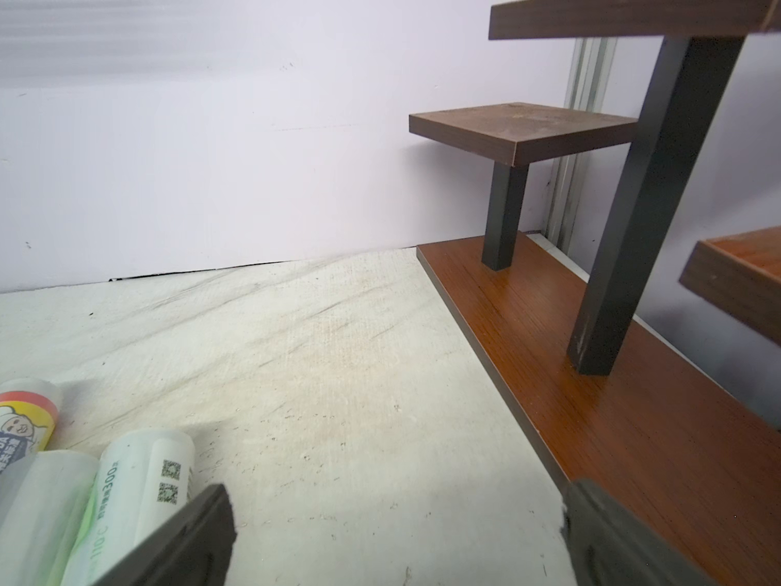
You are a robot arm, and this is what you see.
How far should the end effector advance along its axis to be level with the outer white roll seen at x=142, y=488? Measure in centimetres.
6.6 cm.
how far left or right do the fingers have to go to be in line with the outer white roll seen at x=142, y=488
Measure in centimetres.
Left: 14.3 cm.
